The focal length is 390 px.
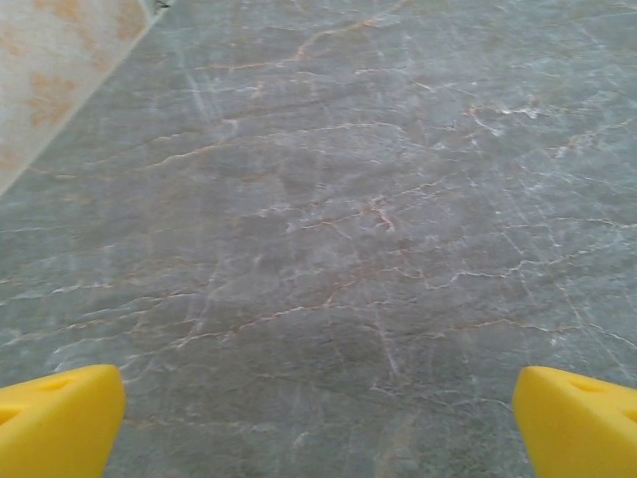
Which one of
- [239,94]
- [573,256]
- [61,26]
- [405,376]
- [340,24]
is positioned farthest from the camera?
[61,26]

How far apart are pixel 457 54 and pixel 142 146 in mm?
213

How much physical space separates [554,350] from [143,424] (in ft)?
0.508

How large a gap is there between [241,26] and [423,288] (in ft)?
0.893

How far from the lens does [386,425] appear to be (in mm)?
136

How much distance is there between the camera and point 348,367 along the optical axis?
14.9 centimetres

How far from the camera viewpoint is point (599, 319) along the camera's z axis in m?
0.149

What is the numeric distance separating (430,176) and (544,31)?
15.8cm

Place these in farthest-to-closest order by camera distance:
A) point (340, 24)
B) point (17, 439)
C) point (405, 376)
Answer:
point (340, 24)
point (405, 376)
point (17, 439)

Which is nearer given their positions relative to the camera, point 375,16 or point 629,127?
point 629,127

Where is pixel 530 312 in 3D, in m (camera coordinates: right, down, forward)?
(0.083, 0.029, 0.154)

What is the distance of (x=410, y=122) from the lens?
0.227m

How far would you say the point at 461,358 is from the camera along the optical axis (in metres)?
0.147

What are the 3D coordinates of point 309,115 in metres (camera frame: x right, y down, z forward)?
(-0.006, -0.076, 0.241)

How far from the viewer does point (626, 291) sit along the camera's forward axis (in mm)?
154

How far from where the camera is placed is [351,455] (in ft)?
0.433

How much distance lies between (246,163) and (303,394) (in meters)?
0.131

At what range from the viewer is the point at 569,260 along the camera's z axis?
16.5 cm

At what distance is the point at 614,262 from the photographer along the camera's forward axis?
0.162 metres

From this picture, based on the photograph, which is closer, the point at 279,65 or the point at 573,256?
the point at 573,256

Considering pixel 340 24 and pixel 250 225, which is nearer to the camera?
pixel 250 225

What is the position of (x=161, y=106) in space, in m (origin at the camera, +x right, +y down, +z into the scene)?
(-0.107, -0.090, 0.266)

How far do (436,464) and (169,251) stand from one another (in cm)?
14.5
